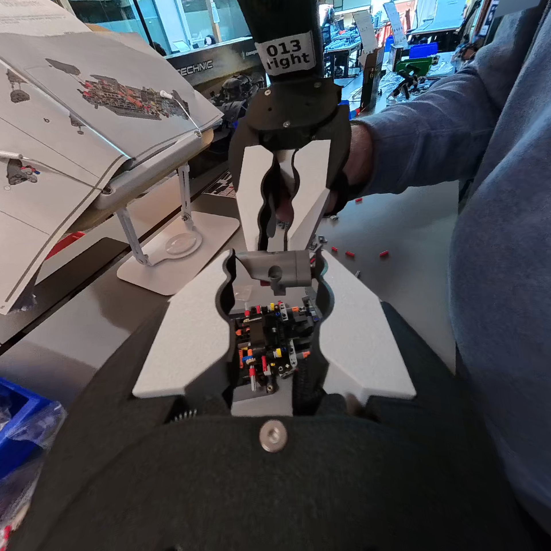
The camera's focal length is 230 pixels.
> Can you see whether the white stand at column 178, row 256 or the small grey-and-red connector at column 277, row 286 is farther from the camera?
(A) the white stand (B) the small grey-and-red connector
(A)
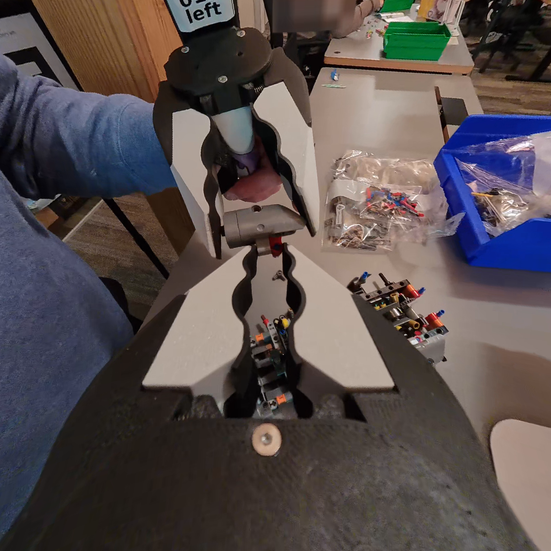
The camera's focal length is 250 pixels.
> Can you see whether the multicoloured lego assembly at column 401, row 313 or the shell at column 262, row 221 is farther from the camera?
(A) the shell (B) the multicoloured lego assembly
(B)
